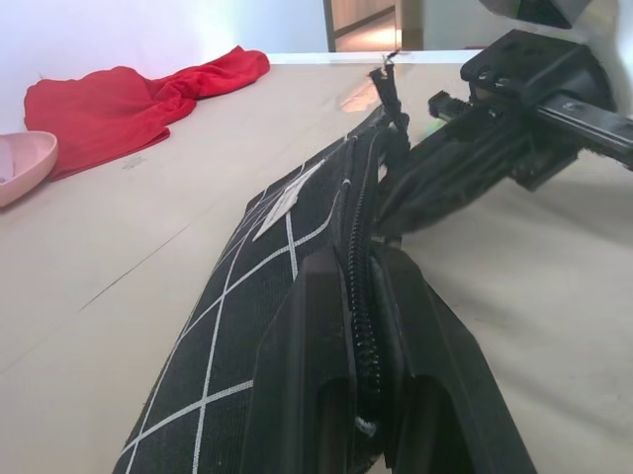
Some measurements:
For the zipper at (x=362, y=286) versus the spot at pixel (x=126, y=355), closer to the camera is the zipper at (x=362, y=286).
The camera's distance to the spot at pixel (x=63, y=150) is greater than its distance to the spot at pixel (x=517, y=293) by 25.2 cm.
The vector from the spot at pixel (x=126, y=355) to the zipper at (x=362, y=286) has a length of 16.5 cm.
